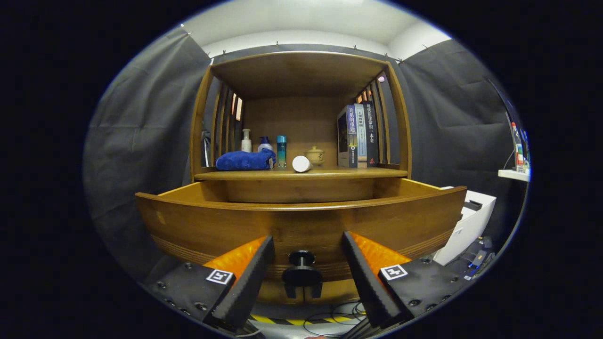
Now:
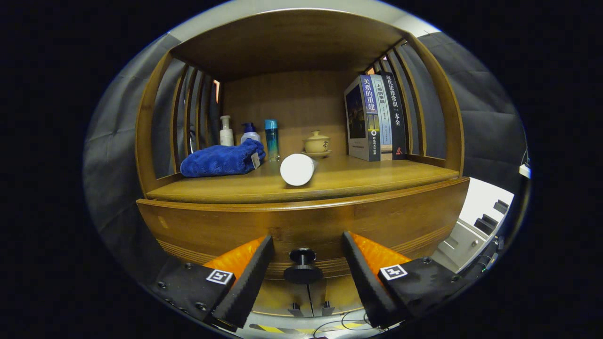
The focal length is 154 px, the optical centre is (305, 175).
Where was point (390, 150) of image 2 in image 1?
[365, 160]
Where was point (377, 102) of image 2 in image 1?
[357, 126]
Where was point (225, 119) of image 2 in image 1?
[246, 132]
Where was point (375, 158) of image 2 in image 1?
[353, 166]
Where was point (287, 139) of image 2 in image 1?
[292, 150]
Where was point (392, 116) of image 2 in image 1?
[368, 135]
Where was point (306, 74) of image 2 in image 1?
[310, 100]
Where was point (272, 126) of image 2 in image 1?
[282, 140]
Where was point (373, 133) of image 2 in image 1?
[352, 148]
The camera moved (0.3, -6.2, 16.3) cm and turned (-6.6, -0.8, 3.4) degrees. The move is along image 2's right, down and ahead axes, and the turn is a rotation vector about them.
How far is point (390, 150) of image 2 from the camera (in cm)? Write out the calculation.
Same point in image 1: (365, 160)
Lens distortion: too large to triangulate
Depth ~ 33.2 cm
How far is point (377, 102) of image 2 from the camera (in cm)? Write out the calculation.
Same point in image 1: (357, 126)
Lens distortion: too large to triangulate
Depth ~ 30.0 cm
